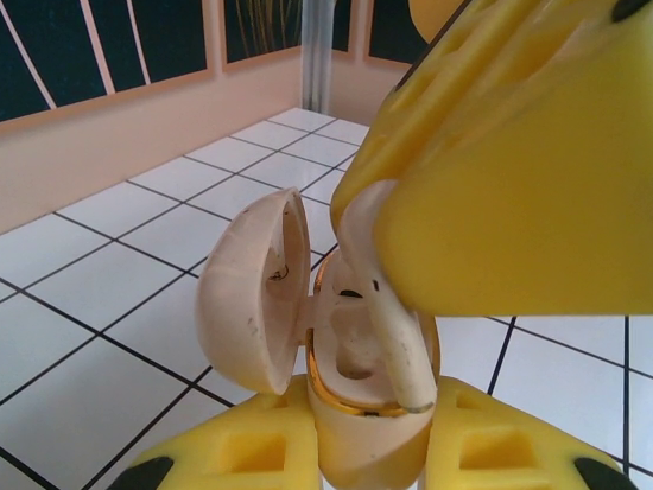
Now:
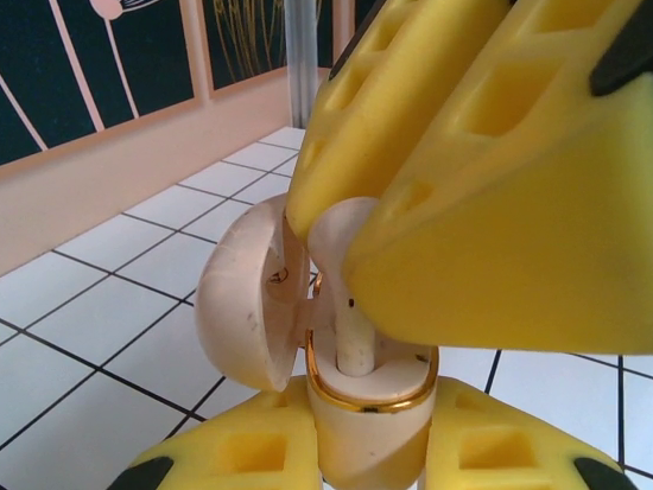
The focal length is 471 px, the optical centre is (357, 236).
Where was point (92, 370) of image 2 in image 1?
[92, 335]
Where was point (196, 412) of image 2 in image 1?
[198, 383]
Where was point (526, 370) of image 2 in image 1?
[531, 364]
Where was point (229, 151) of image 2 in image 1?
[238, 127]
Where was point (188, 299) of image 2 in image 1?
[192, 271]
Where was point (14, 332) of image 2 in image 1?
[13, 292]
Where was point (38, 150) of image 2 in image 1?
[47, 107]
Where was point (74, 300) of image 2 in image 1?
[75, 264]
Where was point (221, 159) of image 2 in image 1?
[229, 135]
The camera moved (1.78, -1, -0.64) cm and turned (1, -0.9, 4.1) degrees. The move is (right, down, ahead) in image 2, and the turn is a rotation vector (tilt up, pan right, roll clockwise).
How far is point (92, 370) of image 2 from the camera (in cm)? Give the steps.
Same point in image 1: (92, 335)
Lens distortion: small
Corrected for the turn = (92, 335) rotated by (-1, 0.9, -4.1) degrees = (109, 361)
Disparity in x = 109 − 92 = 17 px
Pixels from centre = 109 − 357 = -248 px
Depth = (focal length × move right − pixels from centre × move ahead) ÷ disparity = (471 × 1.78 − (-248) × (-0.64)) ÷ 17 = (838.38 − 158.72) ÷ 17 = 679.66 ÷ 17 = 40.0 cm
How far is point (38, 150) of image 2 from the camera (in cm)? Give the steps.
Same point in image 1: (47, 107)
Lens distortion: small
Corrected for the turn = (47, 107) rotated by (-1, 0.9, -4.1) degrees = (51, 139)
Disparity in x = 51 − 38 = 13 px
Pixels from centre = 51 − 357 = -306 px
Depth = (focal length × move right − pixels from centre × move ahead) ÷ disparity = (471 × 1.78 − (-306) × (-0.64)) ÷ 13 = (838.38 − 195.84) ÷ 13 = 642.54 ÷ 13 = 49.4 cm
